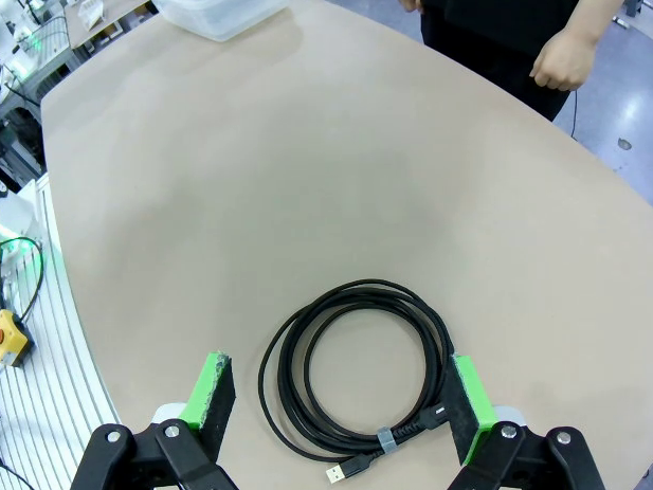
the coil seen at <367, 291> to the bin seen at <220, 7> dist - 524 mm
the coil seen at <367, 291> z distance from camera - 335 mm
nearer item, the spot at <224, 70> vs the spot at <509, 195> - the spot at <509, 195>
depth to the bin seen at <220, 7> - 535 mm
